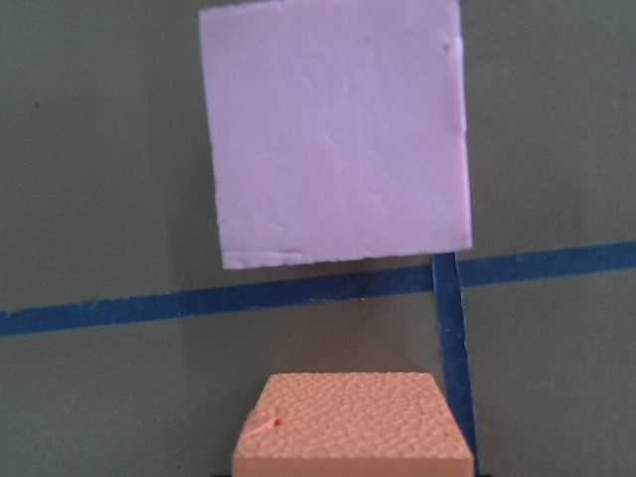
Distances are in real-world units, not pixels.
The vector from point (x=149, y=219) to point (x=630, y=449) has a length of 19.6cm.
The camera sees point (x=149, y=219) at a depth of 17.3cm.
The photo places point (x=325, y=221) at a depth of 10.9cm.
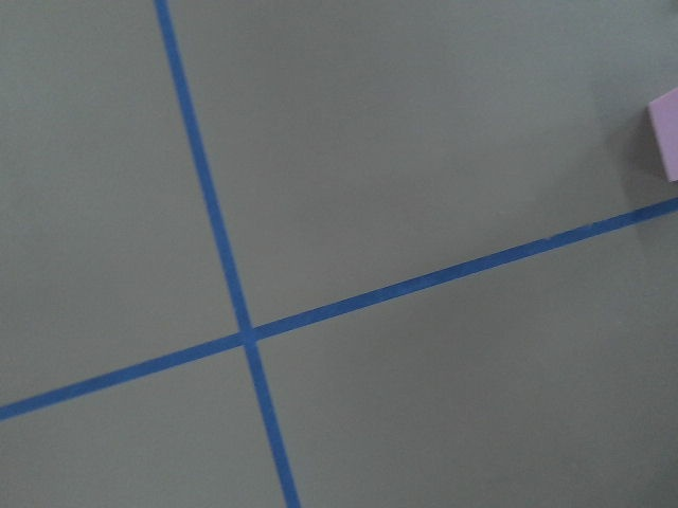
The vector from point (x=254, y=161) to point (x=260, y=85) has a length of 5.9cm.
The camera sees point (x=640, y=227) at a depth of 37.0cm.
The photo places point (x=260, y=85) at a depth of 37.7cm.
